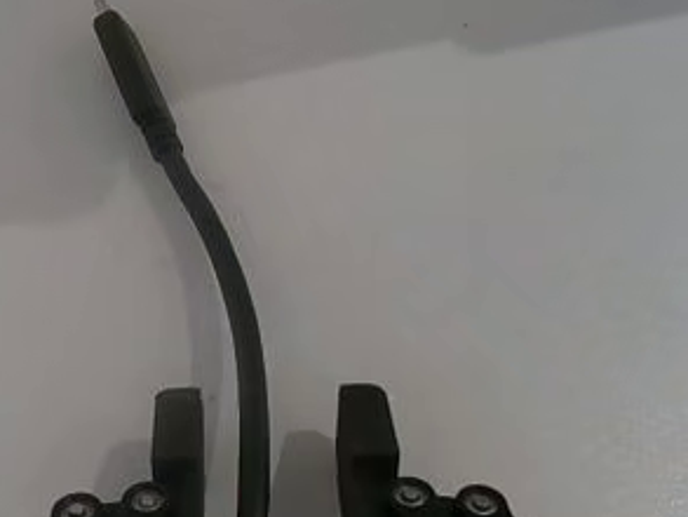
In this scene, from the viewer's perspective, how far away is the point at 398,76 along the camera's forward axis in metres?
0.254

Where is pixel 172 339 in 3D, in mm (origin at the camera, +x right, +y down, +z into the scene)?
(-40, 19, 211)

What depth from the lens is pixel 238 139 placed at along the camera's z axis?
239mm

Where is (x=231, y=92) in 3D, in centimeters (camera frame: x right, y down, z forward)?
(-3.0, -4.3, 24.7)

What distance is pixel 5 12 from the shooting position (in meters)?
0.259

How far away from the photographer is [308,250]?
224 mm

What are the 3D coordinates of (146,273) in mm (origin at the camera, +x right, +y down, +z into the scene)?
(-48, 4, 220)

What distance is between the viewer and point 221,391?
0.205 m

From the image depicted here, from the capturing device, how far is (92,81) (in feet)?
0.815

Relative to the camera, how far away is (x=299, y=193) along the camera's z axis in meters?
0.232

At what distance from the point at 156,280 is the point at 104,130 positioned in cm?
4.7

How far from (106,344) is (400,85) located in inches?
4.08

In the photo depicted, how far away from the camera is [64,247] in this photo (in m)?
0.222

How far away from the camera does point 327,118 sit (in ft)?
0.805
